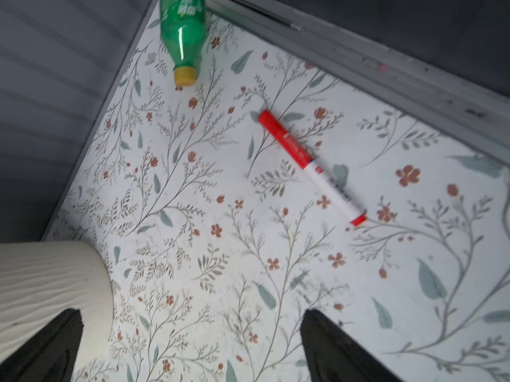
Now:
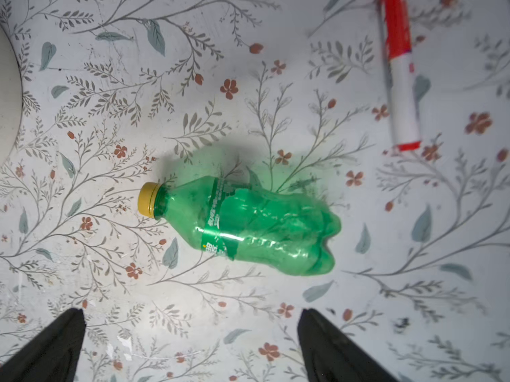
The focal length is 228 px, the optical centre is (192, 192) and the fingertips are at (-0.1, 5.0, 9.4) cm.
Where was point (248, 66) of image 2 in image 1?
[221, 211]
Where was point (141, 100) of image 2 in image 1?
[170, 259]
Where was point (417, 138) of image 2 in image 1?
[359, 213]
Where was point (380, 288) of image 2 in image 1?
[435, 363]
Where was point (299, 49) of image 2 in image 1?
[245, 187]
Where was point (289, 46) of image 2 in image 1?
[239, 188]
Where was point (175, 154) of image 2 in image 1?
[202, 289]
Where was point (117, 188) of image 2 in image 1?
[176, 329]
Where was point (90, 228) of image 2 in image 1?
[169, 368]
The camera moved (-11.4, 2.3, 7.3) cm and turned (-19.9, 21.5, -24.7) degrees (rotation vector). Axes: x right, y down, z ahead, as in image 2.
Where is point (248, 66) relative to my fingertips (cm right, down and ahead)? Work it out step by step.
In image 1: (221, 211)
Lens distortion: small
Corrected for the turn = (221, 211) rotated by (19.9, -21.5, 24.7) degrees = (142, 123)
Disparity in x = 142 − 248 = -106 px
Pixels from centre = 142 − 192 = -50 px
Depth = (focal length × move right − pixels from centre × move ahead) / disparity = (228 × (-11.4) − (-50) × 7.3) / (-106) = (-2599.2 − (-365)) / (-106) = -2234.2 / (-106) = 21.1 cm
Right of the camera ≈ 5.3 cm
Down from the camera ≈ -10.9 cm
Offset = (right, down, depth) − fingertips = (5.3, -10.9, 21.1) − (-0.1, 5.0, 9.4) = (5.4, -15.9, 11.7) cm
Between the fingers? no
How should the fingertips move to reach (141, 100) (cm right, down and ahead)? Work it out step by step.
In image 1: (170, 259)
Lens distortion: small
Corrected for the turn = (170, 259) rotated by (19.9, -21.5, 24.7) degrees = (68, 146)
Disparity in x = 68 − 141 = -73 px
Pixels from centre = 68 − 192 = -124 px
Depth = (focal length × move right − pixels from centre × move ahead) / disparity = (228 × (-11.4) − (-124) × 7.3) / (-73) = (-2599.2 − (-905.2)) / (-73) = -1694 / (-73) = 23.2 cm
Right of the camera ≈ -5.1 cm
Down from the camera ≈ -8.8 cm
Offset = (right, down, depth) − fingertips = (-5.1, -8.8, 23.2) − (-0.1, 5.0, 9.4) = (-5.0, -13.8, 13.8) cm
Between the fingers? no
